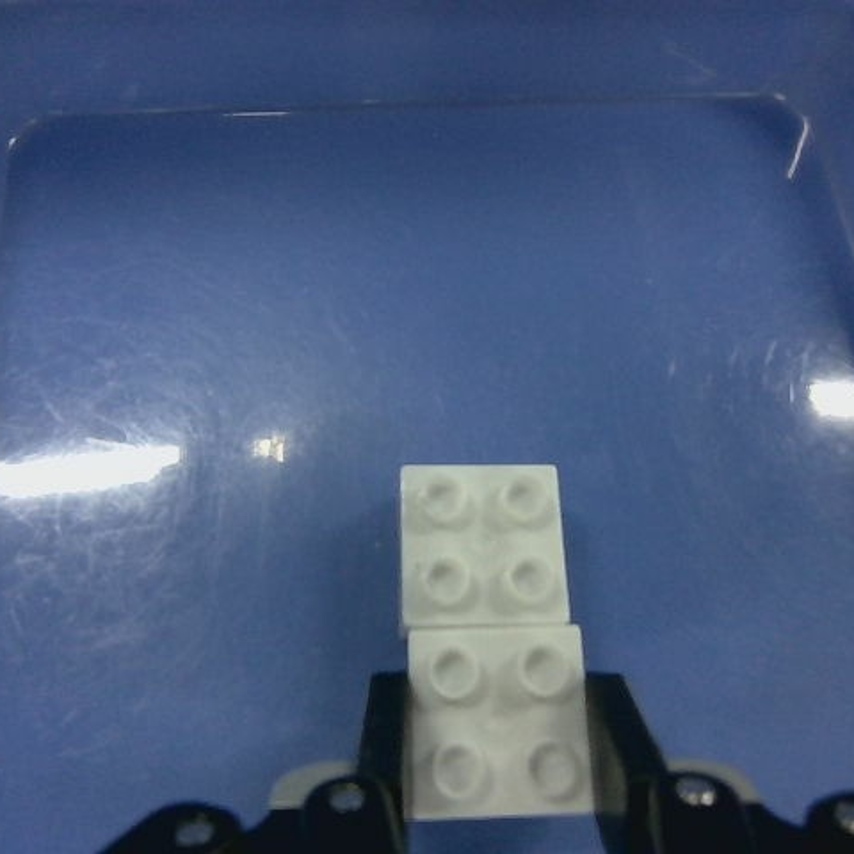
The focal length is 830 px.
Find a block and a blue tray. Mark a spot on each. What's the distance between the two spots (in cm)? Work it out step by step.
Block: pixel (481, 525), depth ≈ 16.1 cm
Blue tray: pixel (212, 262), depth ≈ 20.4 cm
Offset in the image plane ≈ 8.7 cm
Depth offset = 20.4 − 16.1 = 4.3 cm
Distance = √(offset in the image plane² + depth offset²) = √(8.7² + 4.3²) = 9.7 cm
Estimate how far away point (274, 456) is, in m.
0.186
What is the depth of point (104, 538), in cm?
17.6
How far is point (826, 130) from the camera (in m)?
0.226
